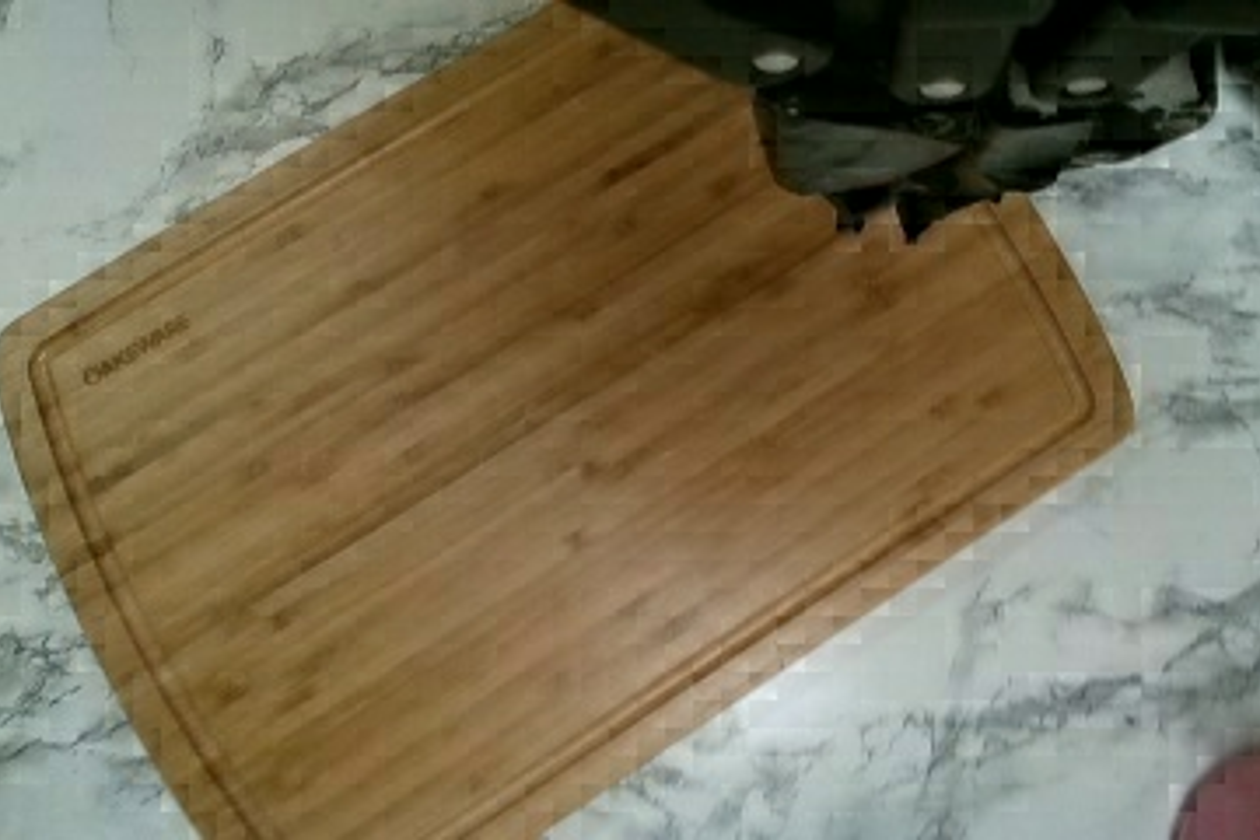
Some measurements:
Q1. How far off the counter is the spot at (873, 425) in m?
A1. 0.018 m.

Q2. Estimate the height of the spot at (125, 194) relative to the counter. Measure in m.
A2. 0.000 m.

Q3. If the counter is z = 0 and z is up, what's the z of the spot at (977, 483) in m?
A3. 0.016 m.

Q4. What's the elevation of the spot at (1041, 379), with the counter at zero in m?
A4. 0.018 m.

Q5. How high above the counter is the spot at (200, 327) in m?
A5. 0.017 m.

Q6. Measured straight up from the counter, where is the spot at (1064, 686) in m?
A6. 0.000 m.

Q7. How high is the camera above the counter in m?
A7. 0.458 m.

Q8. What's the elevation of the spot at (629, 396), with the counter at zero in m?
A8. 0.019 m.

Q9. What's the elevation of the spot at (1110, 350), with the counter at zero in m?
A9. 0.018 m.

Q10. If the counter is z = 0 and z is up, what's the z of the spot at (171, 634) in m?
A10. 0.016 m.

